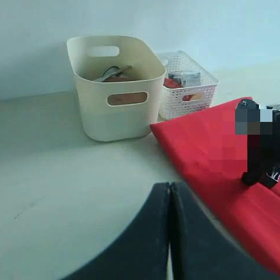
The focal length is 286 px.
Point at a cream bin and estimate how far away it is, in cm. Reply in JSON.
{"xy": [113, 111], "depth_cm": 54.4}
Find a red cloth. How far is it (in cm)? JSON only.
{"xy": [206, 146], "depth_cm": 60.0}
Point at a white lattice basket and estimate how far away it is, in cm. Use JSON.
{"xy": [188, 99], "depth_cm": 66.9}
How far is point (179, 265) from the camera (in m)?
0.071
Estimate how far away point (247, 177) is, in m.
0.511
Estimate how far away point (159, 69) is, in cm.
60.6
